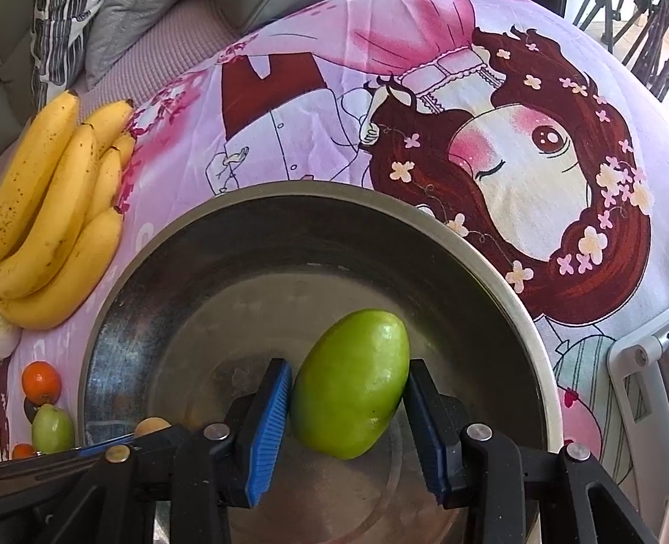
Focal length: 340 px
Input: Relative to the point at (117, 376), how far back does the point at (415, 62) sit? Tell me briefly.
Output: 1.3 inches farther.
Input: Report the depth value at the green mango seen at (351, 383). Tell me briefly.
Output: I'd say 4.0 inches.
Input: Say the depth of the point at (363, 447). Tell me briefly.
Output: Close to 4.2 inches.
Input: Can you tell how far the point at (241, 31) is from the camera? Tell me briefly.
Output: It's about 11.6 inches away.
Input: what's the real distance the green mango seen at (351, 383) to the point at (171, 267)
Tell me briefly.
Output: Looks like 4.7 inches.
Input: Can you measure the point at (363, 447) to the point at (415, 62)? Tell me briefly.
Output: Roughly 8.9 inches.
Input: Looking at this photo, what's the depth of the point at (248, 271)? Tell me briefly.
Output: Close to 6.9 inches.
